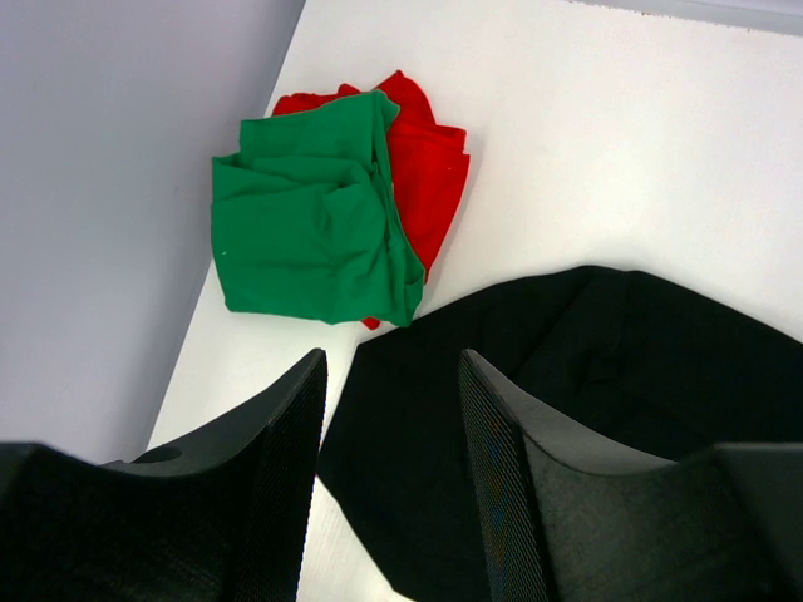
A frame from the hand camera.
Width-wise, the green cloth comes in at 19.5 cm.
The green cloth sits 49.2 cm from the camera.
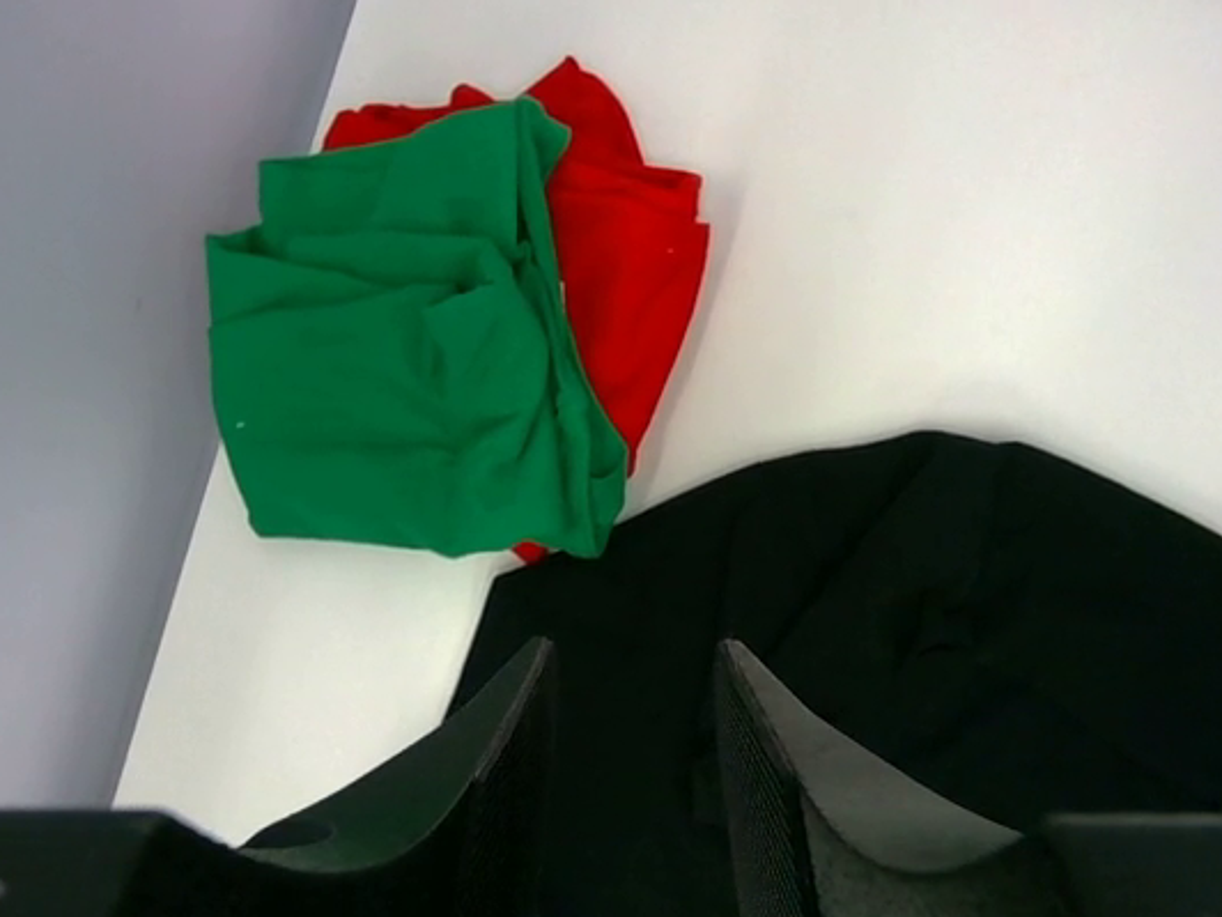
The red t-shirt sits 43.8 cm from the camera.
